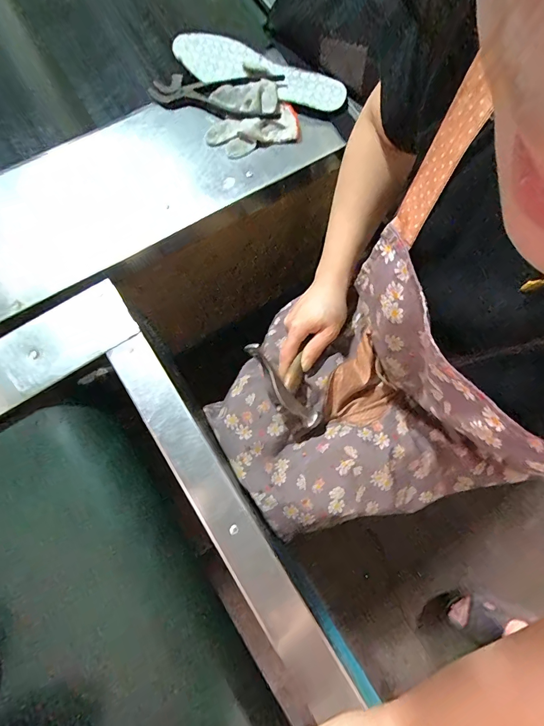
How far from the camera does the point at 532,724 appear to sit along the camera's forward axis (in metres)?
0.20

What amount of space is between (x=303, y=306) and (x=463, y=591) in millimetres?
1006

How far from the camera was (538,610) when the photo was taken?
925mm

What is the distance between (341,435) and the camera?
486 millimetres

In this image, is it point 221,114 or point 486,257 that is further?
point 221,114

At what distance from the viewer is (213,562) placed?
0.44m

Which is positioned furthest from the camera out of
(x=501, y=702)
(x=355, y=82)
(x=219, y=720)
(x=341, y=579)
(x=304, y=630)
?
(x=341, y=579)

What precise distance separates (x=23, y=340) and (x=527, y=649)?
1.708 feet

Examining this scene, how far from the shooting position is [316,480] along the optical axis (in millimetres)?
458

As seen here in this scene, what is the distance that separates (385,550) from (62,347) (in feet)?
3.50

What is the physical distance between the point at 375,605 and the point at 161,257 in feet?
3.50

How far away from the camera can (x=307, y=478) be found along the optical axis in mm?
460

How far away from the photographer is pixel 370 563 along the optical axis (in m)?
1.08

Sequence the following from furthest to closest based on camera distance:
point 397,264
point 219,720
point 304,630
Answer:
point 304,630, point 219,720, point 397,264

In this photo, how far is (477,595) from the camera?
0.99 m

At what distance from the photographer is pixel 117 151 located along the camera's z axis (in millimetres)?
570

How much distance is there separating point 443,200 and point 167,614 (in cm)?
48.5

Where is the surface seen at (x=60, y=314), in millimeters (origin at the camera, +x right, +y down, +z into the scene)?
(-251, -57, 433)

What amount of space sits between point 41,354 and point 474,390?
443mm

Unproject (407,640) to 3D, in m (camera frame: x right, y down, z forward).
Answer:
(0.357, 0.729, 0.957)

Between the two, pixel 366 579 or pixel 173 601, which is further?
pixel 366 579

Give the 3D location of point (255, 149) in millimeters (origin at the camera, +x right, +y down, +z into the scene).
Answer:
(-23, -304, 518)

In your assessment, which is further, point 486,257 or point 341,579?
point 341,579
